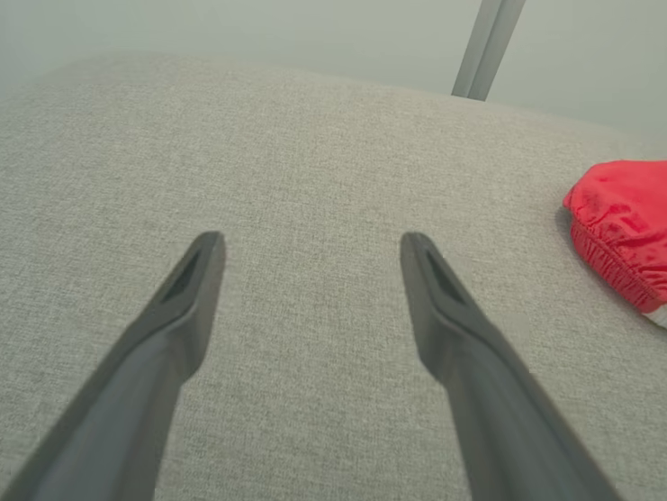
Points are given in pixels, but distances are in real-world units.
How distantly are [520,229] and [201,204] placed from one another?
213 mm

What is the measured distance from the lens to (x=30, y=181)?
264mm

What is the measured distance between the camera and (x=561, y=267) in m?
0.284

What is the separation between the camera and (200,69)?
44.6 cm

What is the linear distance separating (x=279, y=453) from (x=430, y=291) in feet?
0.436

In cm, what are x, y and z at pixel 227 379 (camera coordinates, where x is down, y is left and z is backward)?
(5.9, 4.9, -20.1)

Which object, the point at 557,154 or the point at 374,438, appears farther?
the point at 557,154

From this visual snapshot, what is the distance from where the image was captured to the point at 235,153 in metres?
0.318

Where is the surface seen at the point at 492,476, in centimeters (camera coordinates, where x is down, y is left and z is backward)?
(3.2, -2.3, -6.6)

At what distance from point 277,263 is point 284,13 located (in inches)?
25.60

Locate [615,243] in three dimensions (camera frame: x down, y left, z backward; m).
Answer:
(-0.004, -0.166, -0.268)

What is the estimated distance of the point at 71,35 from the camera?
2.502 ft

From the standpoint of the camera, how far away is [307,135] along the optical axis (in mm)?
355

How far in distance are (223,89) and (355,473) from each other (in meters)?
0.353

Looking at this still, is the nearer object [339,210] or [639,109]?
[339,210]

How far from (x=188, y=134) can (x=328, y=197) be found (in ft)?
0.418

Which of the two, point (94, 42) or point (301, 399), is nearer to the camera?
point (301, 399)

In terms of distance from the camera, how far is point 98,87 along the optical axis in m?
0.384

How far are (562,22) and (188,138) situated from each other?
73.0cm

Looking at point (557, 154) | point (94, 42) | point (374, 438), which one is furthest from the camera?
point (94, 42)

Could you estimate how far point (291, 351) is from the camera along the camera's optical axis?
215mm

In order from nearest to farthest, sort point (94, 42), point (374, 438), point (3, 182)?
point (374, 438), point (3, 182), point (94, 42)

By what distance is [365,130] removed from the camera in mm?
379
